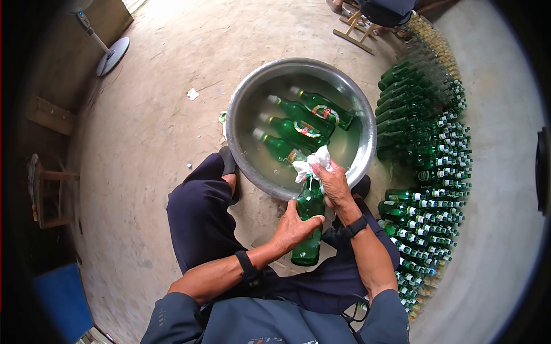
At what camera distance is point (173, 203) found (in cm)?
28.1

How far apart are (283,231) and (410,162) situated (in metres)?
0.979

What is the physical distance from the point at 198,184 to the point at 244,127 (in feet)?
0.825

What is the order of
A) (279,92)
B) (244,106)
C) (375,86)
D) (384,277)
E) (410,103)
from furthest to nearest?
(375,86) > (410,103) > (279,92) > (244,106) > (384,277)

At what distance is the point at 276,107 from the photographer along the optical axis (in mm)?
547

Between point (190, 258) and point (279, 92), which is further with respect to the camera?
point (279, 92)

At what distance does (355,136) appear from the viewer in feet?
1.846

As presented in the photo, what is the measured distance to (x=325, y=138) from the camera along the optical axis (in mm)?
534

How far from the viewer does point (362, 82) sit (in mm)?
892

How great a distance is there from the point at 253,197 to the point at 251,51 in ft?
2.569

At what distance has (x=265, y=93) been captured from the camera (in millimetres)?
536

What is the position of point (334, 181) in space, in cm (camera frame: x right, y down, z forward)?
(11.2, 1.9, 36.3)

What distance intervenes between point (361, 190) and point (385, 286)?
565 mm

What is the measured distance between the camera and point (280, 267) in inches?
29.66

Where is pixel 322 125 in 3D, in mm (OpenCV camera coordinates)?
(135, -153, 553)

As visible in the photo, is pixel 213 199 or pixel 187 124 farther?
pixel 187 124

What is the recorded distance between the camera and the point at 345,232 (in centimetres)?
35.2

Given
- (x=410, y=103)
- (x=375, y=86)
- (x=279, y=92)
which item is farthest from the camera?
(x=375, y=86)

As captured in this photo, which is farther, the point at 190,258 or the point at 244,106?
the point at 244,106

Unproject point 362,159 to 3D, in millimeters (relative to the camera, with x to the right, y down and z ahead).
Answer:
(255, -42, 515)

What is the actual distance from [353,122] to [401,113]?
36.4 cm

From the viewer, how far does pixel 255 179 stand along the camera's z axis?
1.530 feet

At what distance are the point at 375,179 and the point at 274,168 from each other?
61.5cm
